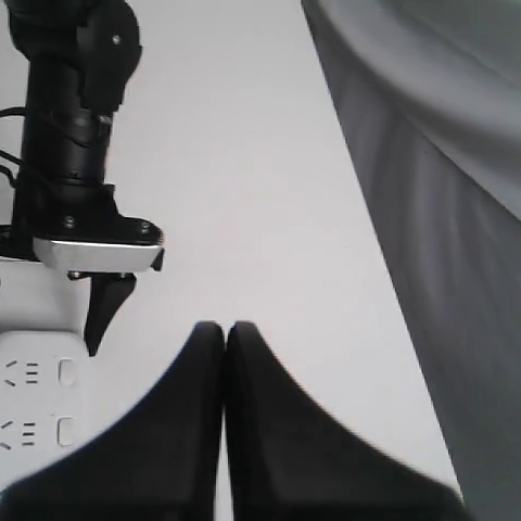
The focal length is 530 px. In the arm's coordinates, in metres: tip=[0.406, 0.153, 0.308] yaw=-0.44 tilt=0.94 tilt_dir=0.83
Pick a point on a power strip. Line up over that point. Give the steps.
Power strip: pixel (35, 404)
Where the gripper would land: (32, 498)
Error right in the picture ≈ -0.013 m
Error up in the picture ≈ 0.057 m
Picture right, in the arm's axes = (cos(yaw), sin(yaw)) = (cos(-0.44), sin(-0.44)) = (0.905, -0.426)
Picture up, in the arm's axes = (-sin(yaw), cos(yaw)) = (0.426, 0.905)
Move = error right · picture right + error up · picture up = -0.013 · (0.905, -0.426) + 0.057 · (0.426, 0.905) = (0.013, 0.057) m
Goal = tip + move = (0.406, 0.153) + (0.013, 0.057) = (0.419, 0.210) m
Length of the move = √(0.013² + 0.057²) = 0.058 m
Lined up before the move (within 0.02 m)? 0.058 ≥ 0.02, so no
